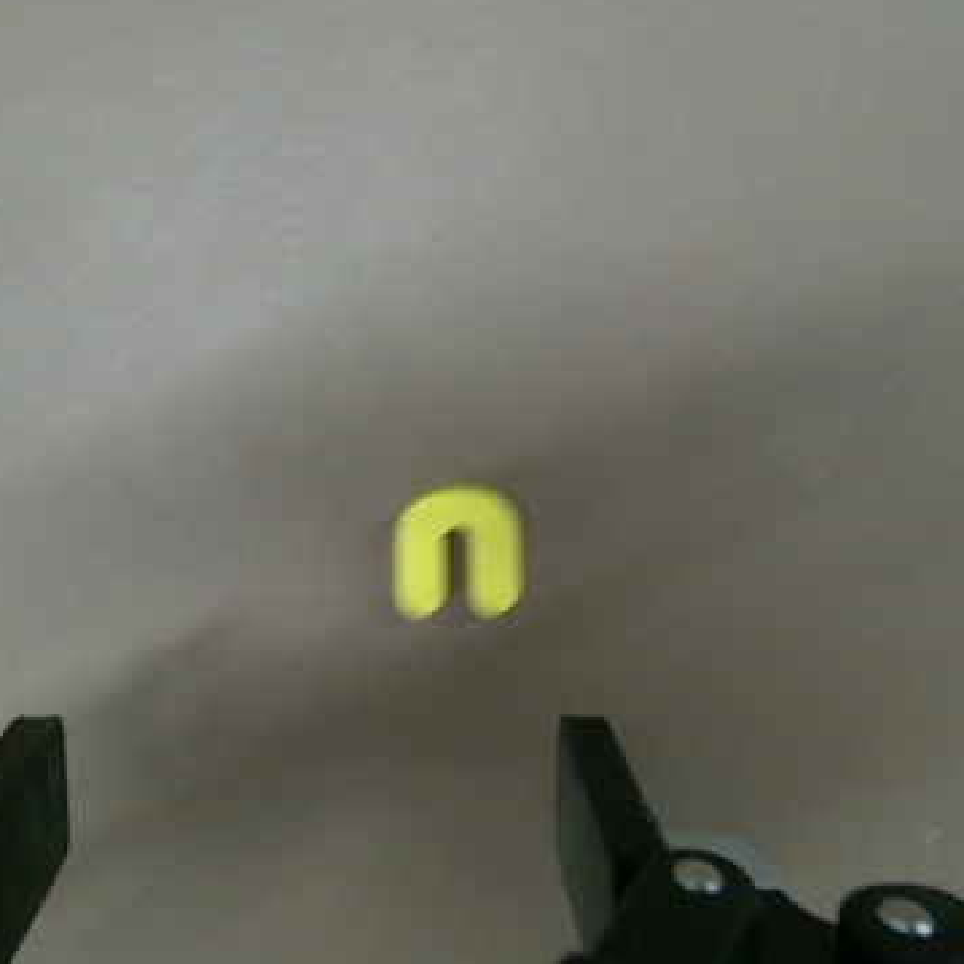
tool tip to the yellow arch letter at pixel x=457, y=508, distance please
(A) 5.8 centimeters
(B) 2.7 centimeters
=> A
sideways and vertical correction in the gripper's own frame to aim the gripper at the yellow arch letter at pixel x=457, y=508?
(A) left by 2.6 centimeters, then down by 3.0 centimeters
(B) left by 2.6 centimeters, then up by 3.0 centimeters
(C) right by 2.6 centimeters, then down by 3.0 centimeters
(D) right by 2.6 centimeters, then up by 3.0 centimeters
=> D
